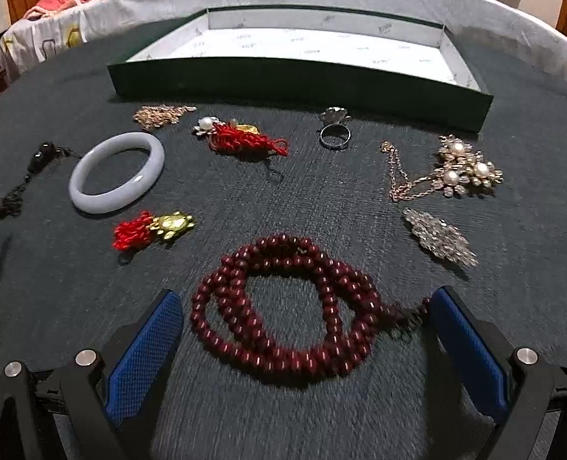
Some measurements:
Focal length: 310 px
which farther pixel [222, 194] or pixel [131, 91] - Pixel [131, 91].
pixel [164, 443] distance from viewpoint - 3.4 inches.
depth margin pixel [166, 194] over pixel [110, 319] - 1.8 inches.
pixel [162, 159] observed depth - 6.8 inches.
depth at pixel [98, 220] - 6.0 inches.
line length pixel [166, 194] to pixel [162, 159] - 1.0 inches.
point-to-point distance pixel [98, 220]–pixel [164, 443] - 4.8 inches.
